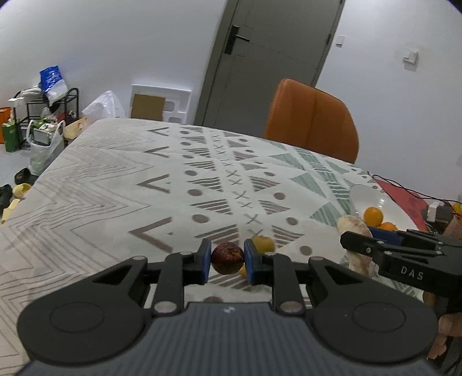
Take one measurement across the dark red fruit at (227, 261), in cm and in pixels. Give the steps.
Physical size ≈ 2.1 cm
Opposite edges: (227, 241), (227, 274)
Size in pixels = 274 − 241 = 33 px
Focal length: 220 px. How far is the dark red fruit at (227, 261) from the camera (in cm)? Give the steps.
Depth = focal length × physical size / size in pixels = 220 × 2.1 / 33 = 14.0 cm
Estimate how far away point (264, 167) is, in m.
0.365
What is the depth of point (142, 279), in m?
0.082
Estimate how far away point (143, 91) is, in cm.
136.4
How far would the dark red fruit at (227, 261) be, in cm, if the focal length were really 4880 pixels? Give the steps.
Depth = focal length × physical size / size in pixels = 4880 × 2.1 / 33 = 310.5 cm
